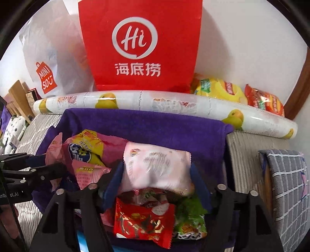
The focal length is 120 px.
Checking pixel (123, 96) against the pale pink packet located at (157, 167), the farther from the camera turns out to be pixel (123, 96).
Pixel (82, 79) is farther from the camera than the fruit-print roll located at (174, 106) by 4.0 cm.
Pixel (234, 106) lies at roughly 19.0 cm from the camera.
The estimated distance from the pale pink packet located at (157, 167) to pixel (146, 83) is 18.3 cm.
